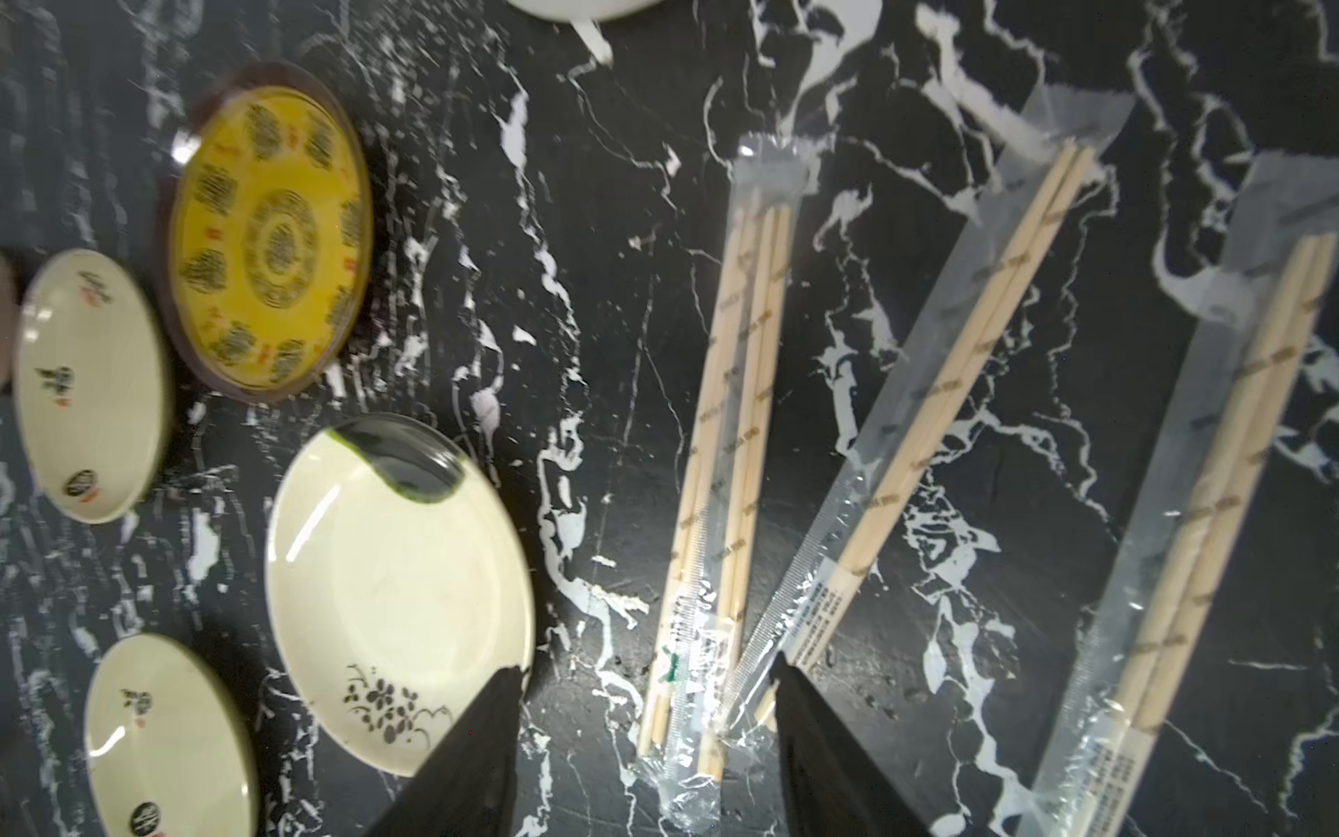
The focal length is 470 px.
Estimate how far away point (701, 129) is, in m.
0.17
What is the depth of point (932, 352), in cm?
14.9
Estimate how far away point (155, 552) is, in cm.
28.6
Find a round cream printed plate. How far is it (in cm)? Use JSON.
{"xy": [397, 573], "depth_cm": 21.7}
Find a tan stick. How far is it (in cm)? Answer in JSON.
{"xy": [736, 259], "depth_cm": 16.4}
